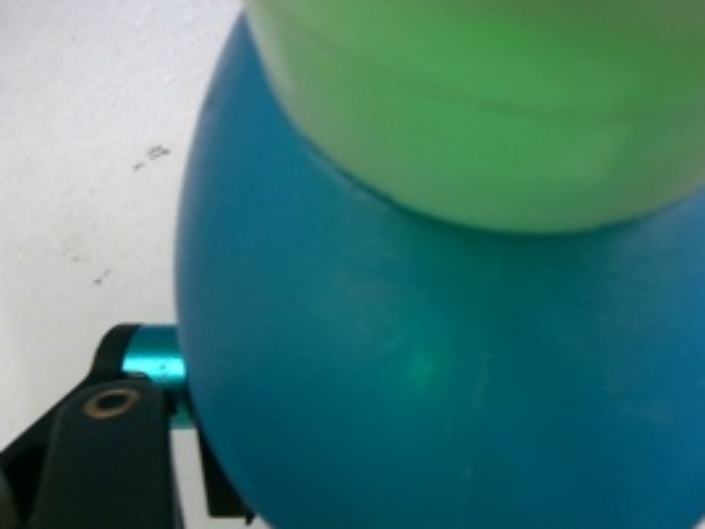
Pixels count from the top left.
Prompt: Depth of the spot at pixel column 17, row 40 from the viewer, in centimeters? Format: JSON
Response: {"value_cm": 27.9}

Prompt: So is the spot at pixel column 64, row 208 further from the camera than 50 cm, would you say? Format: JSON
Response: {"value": false}

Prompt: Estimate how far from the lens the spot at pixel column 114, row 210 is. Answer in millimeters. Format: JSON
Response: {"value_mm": 236}

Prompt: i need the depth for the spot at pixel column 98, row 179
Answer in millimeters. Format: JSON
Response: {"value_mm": 243}

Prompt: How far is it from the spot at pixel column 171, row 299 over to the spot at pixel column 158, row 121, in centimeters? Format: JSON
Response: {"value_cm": 8.6}

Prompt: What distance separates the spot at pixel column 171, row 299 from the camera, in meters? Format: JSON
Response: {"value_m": 0.219}

